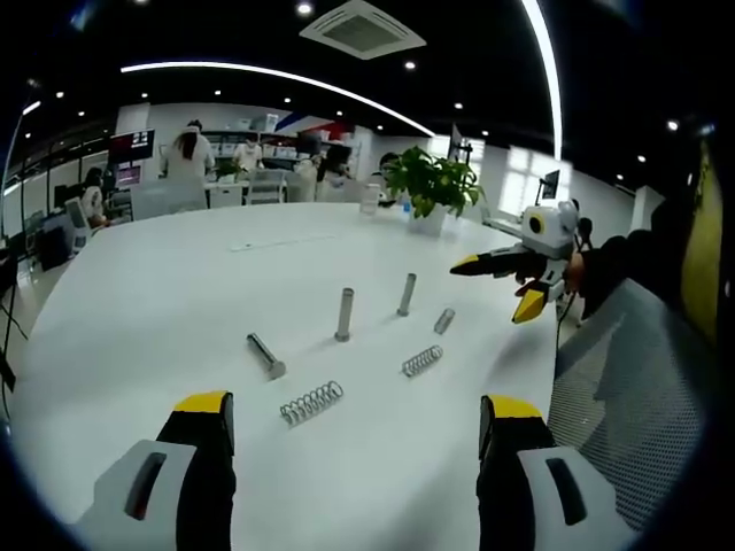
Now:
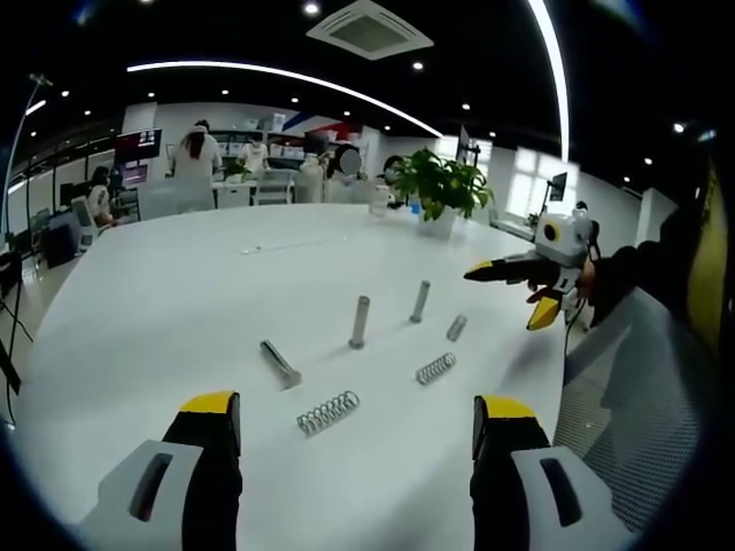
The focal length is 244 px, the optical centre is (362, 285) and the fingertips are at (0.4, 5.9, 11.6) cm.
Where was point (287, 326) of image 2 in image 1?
[275, 320]
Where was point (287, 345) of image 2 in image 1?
[274, 338]
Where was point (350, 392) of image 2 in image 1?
[334, 382]
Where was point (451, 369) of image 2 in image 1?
[438, 361]
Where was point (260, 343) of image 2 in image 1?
[246, 337]
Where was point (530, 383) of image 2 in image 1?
[518, 376]
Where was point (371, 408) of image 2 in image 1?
[356, 399]
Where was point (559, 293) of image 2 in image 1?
[546, 285]
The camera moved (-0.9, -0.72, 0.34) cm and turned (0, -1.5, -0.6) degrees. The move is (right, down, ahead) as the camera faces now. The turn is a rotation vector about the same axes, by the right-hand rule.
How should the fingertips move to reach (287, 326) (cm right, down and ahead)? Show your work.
Same point in image 1: (275, 320)
Lens distortion: small
With the camera's turn undone = (275, 320) rotated by (0, 1.5, 0.6) degrees = (282, 319)
Disparity in y = 319 - 326 = -7 px, too small to triangulate
Depth: about 27.2 cm
Right of the camera: about -8.7 cm
Down from the camera: about 4.8 cm
From the fingertips = (right, down, depth) - fingertips = (-8.7, 4.8, 27.2) - (0.4, 5.9, 11.6) = (-9.1, -1.1, 15.6) cm
Would closing now pinch that exact spot? no
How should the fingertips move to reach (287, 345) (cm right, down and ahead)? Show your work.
Same point in image 1: (274, 338)
Lens distortion: small
With the camera's turn undone = (274, 338) rotated by (0, 1.5, 0.6) degrees = (281, 337)
Disparity in y = 337 - 345 = -8 px, too small to triangulate
Depth: about 24.3 cm
Right of the camera: about -7.8 cm
Down from the camera: about 6.4 cm
From the fingertips = (right, down, depth) - fingertips = (-7.8, 6.4, 24.3) - (0.4, 5.9, 11.6) = (-8.2, 0.5, 12.7) cm
Would closing now pinch that exact spot? no
